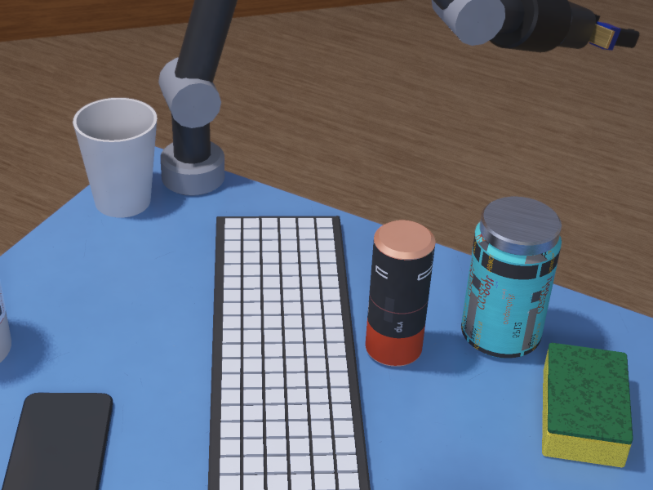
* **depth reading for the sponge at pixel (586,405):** 37.2 in.
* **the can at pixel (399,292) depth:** 38.0 in.
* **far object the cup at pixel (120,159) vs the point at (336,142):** The point at (336,142).
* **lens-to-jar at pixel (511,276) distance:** 38.2 in.
